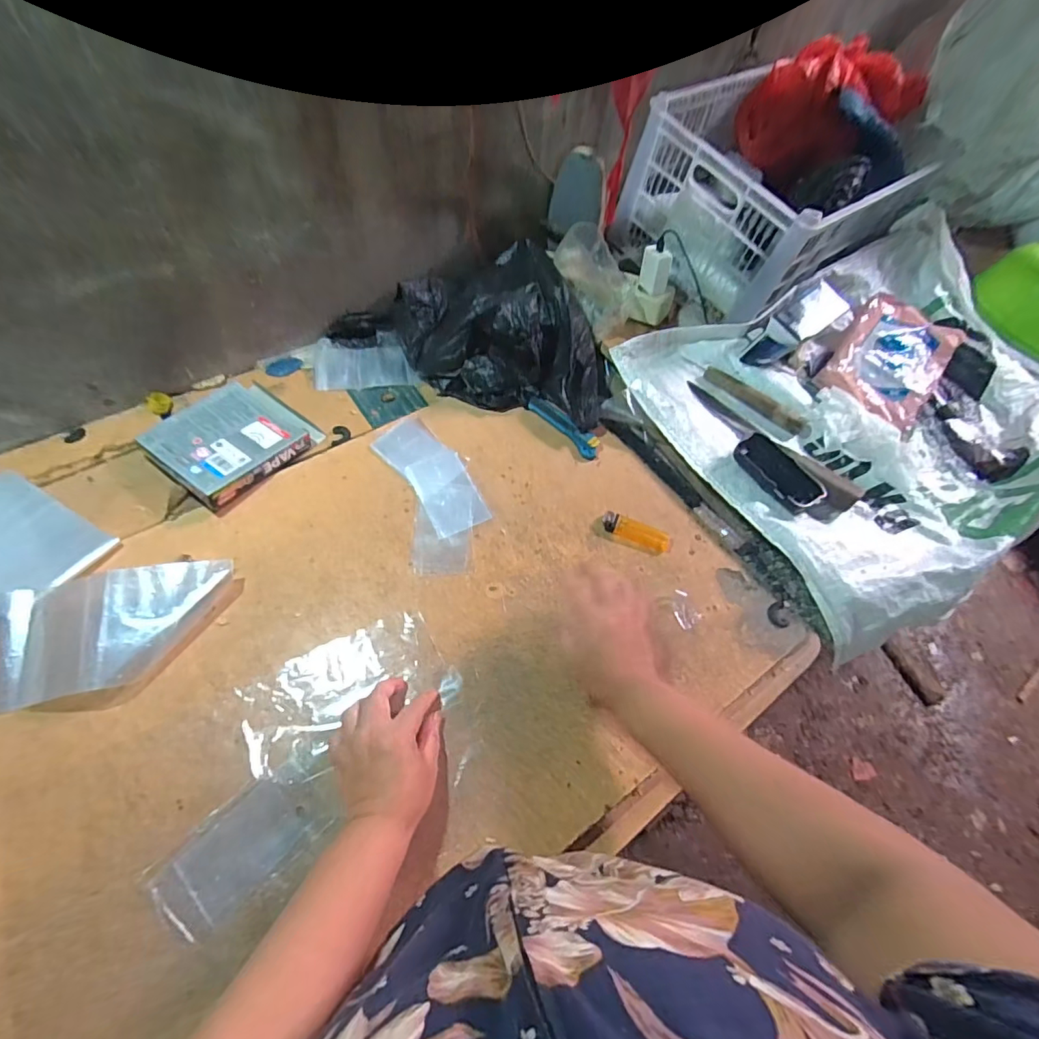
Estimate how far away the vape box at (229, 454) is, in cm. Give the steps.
Edges: (136, 440), (324, 435)
Real size ≈ 22.8 cm
Apparent size = √((324 − 136)² + (440 − 435)²) = 188 px
Focal length ≈ 520 px
Distance = focal length × real size ÷ apparent size = 520 × 22.8 ÷ 188 = 63.1 cm
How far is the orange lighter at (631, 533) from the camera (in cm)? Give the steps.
Edges: (600, 520), (670, 548)
Real size ≈ 8.7 cm
Apparent size = √((670 − 600)² + (548 − 520)²) = 75 px
Distance = focal length × real size ÷ apparent size = 520 × 8.7 ÷ 75 = 60.3 cm
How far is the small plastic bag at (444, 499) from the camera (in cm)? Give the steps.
Edges: (427, 457), (468, 531)
Real size ≈ 10.3 cm
Apparent size = √((468 − 427)² + (531 − 457)²) = 85 px
Distance = focal length × real size ÷ apparent size = 520 × 10.3 ÷ 85 = 63.0 cm
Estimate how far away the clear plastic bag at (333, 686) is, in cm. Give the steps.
Edges: (246, 750), (433, 644)
Real size ≈ 20.7 cm
Apparent size = √((433 − 246)² + (750 − 644)²) = 215 px
Distance = focal length × real size ÷ apparent size = 520 × 20.7 ÷ 215 = 50.1 cm
